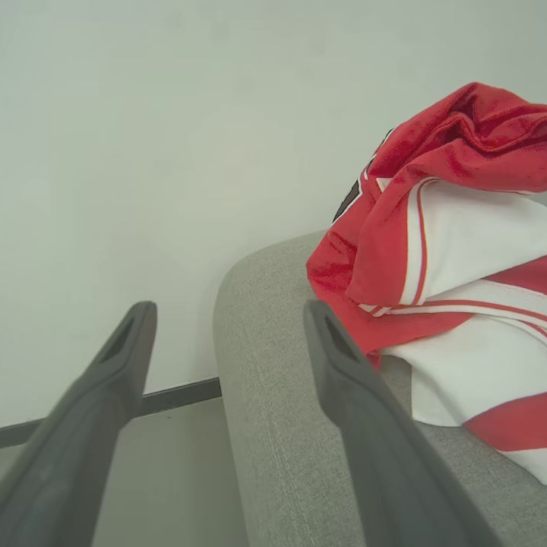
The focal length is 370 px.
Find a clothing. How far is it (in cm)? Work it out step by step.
Location: (452, 279)
Opposite edges: (431, 106), (492, 446)
Span in the image = √((492 − 431)² + (446 − 106)²) = 345 px
Real span ≈ 21.6 cm
Distance = focal length × real span ÷ span in the image = 370 × 21.6 ÷ 345 = 23.2 cm
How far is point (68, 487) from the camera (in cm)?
6.1
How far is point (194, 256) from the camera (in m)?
0.59
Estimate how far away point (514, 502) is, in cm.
18.9
